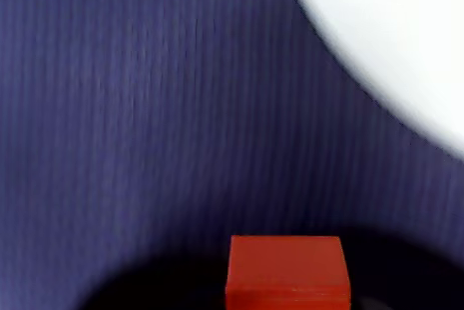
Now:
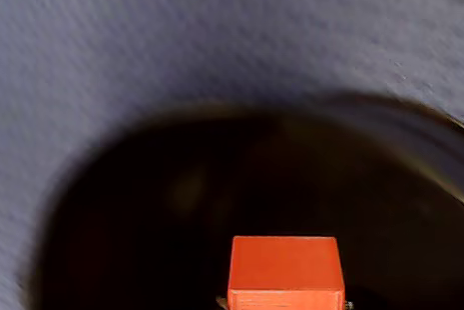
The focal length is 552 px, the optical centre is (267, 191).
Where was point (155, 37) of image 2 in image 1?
[178, 147]
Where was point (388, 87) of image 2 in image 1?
[384, 223]
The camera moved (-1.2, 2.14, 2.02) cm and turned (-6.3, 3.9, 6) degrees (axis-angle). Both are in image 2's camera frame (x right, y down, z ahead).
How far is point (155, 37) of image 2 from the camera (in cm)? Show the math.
Same point in image 1: (178, 147)
Lens distortion: too large to triangulate
Depth ≈ 20.2 cm
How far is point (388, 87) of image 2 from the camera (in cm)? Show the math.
Same point in image 1: (384, 223)
Lens distortion: too large to triangulate
Depth ≈ 18.1 cm
